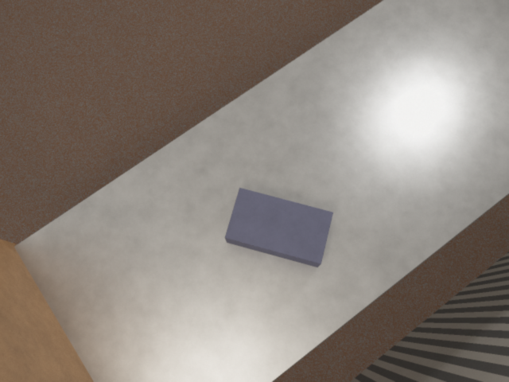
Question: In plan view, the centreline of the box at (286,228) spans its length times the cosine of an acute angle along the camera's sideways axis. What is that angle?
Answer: Approx. 15°

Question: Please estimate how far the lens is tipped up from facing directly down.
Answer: Approx. 16°

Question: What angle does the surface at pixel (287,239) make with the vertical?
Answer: Approx. 90°

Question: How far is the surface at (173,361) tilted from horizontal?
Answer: Approx. 0°

